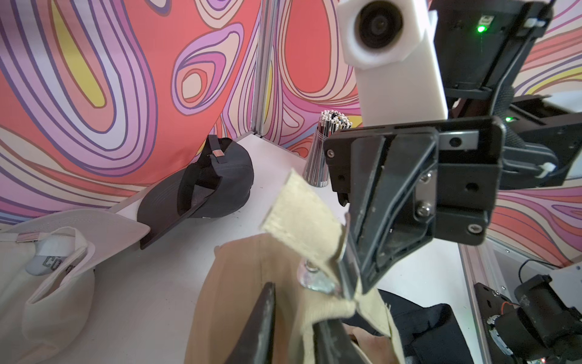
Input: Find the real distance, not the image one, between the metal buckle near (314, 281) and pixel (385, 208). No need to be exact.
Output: 5 centimetres
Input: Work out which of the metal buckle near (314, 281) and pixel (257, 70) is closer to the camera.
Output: the metal buckle near (314, 281)
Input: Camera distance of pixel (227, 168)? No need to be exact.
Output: 37 centimetres
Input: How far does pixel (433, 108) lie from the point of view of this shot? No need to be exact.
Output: 12 centimetres
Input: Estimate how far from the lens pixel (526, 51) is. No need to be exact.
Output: 13 centimetres
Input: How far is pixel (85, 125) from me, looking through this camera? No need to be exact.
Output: 35 centimetres
